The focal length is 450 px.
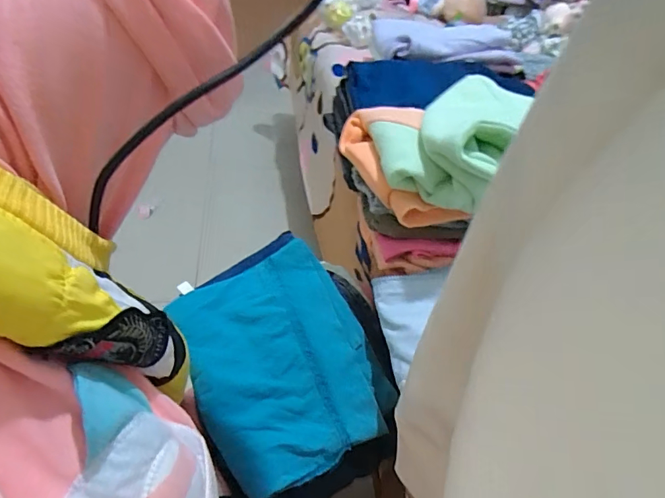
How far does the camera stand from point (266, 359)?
1.661 feet

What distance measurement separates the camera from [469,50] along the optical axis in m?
0.885

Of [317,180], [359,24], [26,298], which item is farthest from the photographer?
[317,180]

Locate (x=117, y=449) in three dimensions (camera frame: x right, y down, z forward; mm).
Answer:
(-98, 92, 202)

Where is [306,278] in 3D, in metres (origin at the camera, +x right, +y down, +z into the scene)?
(-0.032, 0.036, 0.553)

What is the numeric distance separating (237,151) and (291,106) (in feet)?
1.039

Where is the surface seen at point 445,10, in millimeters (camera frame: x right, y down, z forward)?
(319, -674, 1291)

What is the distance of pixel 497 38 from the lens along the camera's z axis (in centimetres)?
88.3

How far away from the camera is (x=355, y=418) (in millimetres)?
493

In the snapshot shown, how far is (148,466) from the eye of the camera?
0.708 feet

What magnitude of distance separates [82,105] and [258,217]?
4.269 feet

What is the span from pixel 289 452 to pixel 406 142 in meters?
0.352

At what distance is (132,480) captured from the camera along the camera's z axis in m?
0.208

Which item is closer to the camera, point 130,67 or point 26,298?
point 26,298

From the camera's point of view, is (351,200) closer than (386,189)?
No

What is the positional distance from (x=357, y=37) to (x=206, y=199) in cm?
70.4

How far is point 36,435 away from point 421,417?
0.265 m

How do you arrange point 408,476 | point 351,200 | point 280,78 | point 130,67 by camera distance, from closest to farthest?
1. point 130,67
2. point 408,476
3. point 351,200
4. point 280,78

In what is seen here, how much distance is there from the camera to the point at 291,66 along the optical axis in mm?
1499

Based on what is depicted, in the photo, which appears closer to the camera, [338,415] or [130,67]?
[130,67]

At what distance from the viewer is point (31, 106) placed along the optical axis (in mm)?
192

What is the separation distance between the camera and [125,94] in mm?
215

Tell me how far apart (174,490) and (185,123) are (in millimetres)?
200
